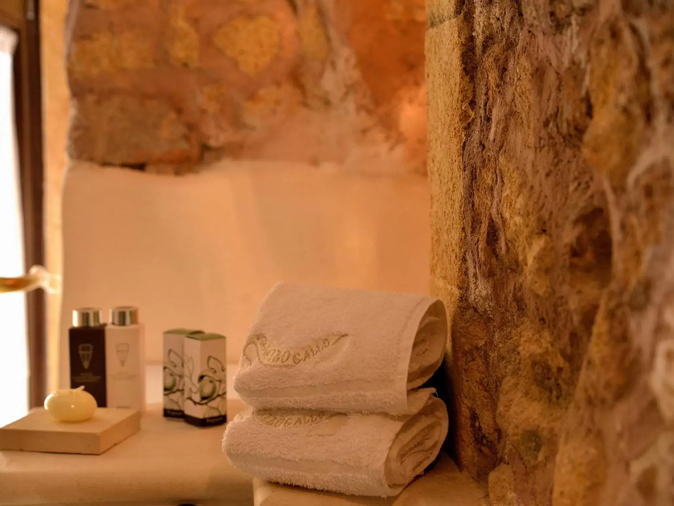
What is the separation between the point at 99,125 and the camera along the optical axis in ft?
4.49

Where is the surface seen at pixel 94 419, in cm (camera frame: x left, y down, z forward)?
(32, 22, 93)

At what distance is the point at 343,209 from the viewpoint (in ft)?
4.44

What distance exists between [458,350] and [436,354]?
0.13 ft

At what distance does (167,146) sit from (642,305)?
1106 millimetres

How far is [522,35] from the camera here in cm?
60

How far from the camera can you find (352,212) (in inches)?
53.2

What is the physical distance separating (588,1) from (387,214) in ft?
2.90

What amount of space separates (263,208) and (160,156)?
0.75 ft

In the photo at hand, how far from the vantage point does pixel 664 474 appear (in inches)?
16.0

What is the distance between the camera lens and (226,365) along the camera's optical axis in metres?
1.02

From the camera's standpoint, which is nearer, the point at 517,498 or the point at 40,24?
the point at 517,498

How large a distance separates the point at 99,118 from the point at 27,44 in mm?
643

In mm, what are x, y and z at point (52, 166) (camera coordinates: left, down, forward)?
(773, -235, 1940)

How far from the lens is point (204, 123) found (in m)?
1.40

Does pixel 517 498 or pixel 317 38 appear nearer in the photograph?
pixel 517 498

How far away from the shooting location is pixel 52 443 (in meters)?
0.89

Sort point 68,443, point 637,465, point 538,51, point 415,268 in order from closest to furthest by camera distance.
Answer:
point 637,465 < point 538,51 < point 68,443 < point 415,268

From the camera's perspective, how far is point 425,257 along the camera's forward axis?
135 cm

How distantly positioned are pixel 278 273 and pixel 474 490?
0.73 m

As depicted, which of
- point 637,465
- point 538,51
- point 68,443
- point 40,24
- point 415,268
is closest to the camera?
point 637,465

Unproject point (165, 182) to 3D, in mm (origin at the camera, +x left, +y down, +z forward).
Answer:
(330, -135, 1367)
